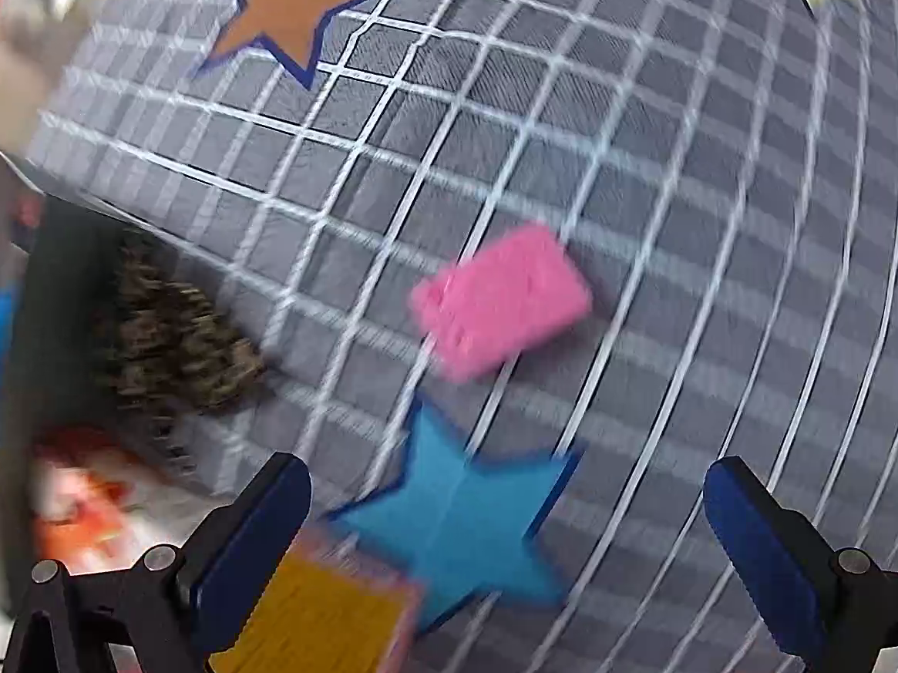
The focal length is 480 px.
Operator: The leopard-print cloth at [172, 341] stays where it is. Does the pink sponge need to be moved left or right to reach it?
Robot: Left
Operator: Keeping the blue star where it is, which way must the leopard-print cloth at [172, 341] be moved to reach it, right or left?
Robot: Right
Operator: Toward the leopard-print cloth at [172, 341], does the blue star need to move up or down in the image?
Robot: Up
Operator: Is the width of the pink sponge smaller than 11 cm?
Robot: Yes
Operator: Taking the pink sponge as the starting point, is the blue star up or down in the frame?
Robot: Down
